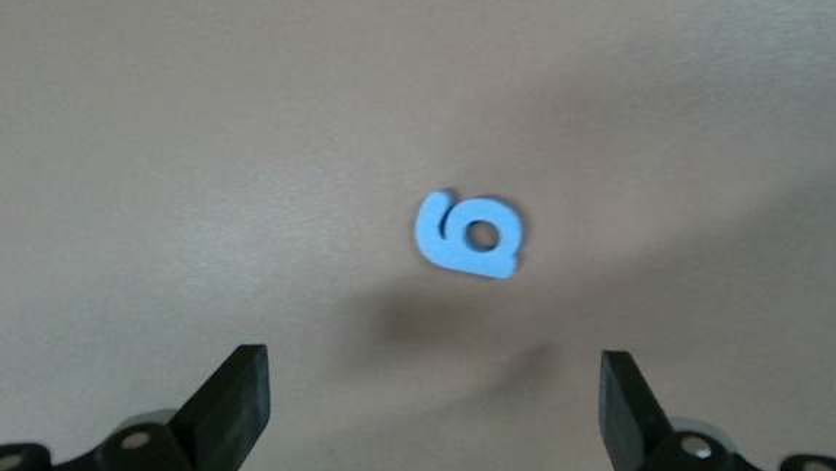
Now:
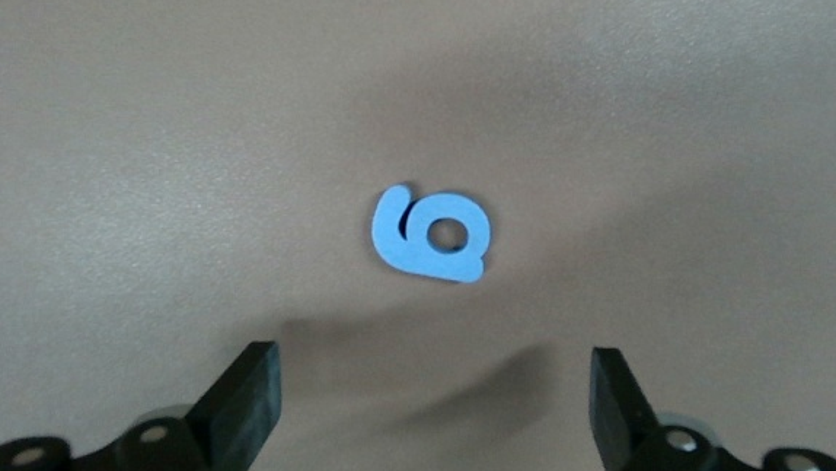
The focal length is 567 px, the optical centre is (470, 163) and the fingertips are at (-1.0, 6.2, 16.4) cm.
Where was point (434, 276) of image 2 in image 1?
[470, 272]
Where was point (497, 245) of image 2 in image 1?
[528, 245]
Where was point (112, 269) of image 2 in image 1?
[214, 261]
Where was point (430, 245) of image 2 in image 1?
[466, 245]
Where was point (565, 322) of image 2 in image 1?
[593, 318]
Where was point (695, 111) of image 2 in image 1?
[723, 117]
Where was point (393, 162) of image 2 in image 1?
[436, 171]
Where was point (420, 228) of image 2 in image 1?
[457, 229]
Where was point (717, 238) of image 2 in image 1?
[750, 241]
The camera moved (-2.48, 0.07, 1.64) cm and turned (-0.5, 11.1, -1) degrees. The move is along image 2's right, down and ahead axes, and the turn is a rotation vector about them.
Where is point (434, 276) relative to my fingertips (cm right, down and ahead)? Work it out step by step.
Same point in image 1: (470, 272)
Lens distortion: small
With the camera's turn undone = (470, 272) rotated by (0.5, -11.1, 1) degrees = (357, 268)
Parallax in x = 357 - 434 = -77 px
Pixels from centre = 357 - 470 = -113 px
Depth = (focal length * move right - pixels from centre * move ahead) / parallax = (567 * (-2.48) - (-113) * 1.64) / (-77) = (-1406.16 - (-185.32)) / (-77) = -1220.84 / (-77) = 15.9 cm
Right of the camera = (x - centre x) * depth / focal length = (434 - 470) * 15.9 / 567 = -1.0 cm
Down from the camera = (y - centre y) * depth / focal length = (276 - 163) * 15.9 / 567 = 3.2 cm
From the fingertips = (right, down, depth) - fingertips = (-1.0, 3.2, 15.9) - (-1.0, 6.2, 16.4) = (0.0, -3.0, -0.5) cm
Between the fingers? no
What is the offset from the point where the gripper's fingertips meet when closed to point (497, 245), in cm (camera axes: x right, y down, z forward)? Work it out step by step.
Same point in image 1: (528, 245)
Lens distortion: small
With the camera's turn undone = (528, 245) rotated by (0.5, -11.1, 1) degrees = (416, 240)
Parallax in x = 416 - 497 = -81 px
Pixels from centre = 416 - 470 = -54 px
Depth = (focal length * move right - pixels from centre * move ahead) / parallax = (567 * (-2.48) - (-54) * 1.64) / (-81) = (-1406.16 - (-88.56)) / (-81) = -1317.6 / (-81) = 16.3 cm
Right of the camera = (x - centre x) * depth / focal length = (497 - 470) * 16.3 / 567 = 0.8 cm
Down from the camera = (y - centre y) * depth / focal length = (245 - 163) * 16.3 / 567 = 2.4 cm
From the fingertips = (right, down, depth) - fingertips = (0.8, 2.4, 16.3) - (-1.0, 6.2, 16.4) = (1.8, -3.8, -0.1) cm
Between the fingers? no
